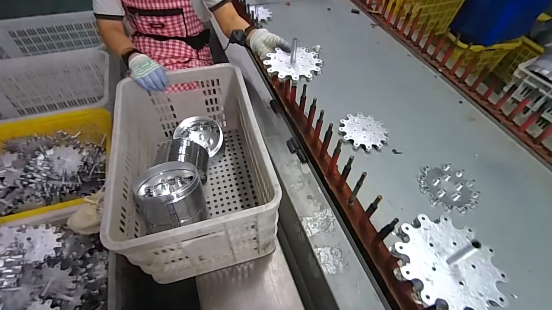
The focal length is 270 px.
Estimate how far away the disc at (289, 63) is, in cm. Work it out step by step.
Edge pixels: (263, 61), (323, 61)
True size ≈ 15.5 cm
Size in the image = 323 - 263 = 60 px
Depth = focal length × true size / size in the image = 270 × 15.5 / 60 = 69.8 cm
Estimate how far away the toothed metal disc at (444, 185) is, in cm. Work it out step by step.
Edge pixels: (420, 191), (479, 191)
True size ≈ 15.6 cm
Size in the image = 479 - 420 = 59 px
Depth = focal length × true size / size in the image = 270 × 15.6 / 59 = 71.4 cm
